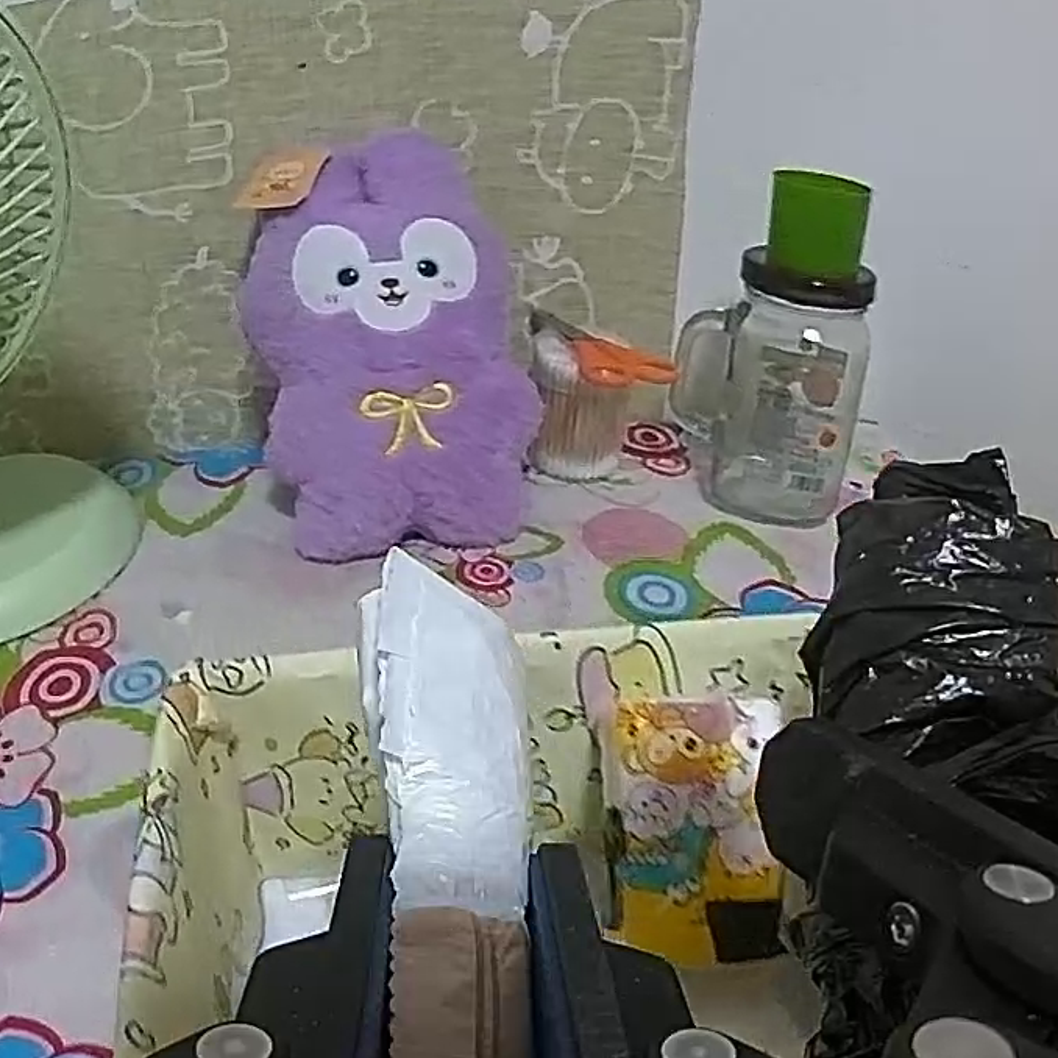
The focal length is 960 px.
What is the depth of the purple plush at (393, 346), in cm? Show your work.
Physical size ≈ 12.7 cm
Opposite edges: (262, 366), (512, 328)
Apparent size = sqrt((512 - 262)^2 + (366 - 328)^2) = 253 px
Depth = focal length * physical size / apparent size = 960 * 12.7 / 253 = 48.2 cm
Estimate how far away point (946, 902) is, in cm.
7.5
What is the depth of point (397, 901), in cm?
10.3
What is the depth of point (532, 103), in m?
0.487
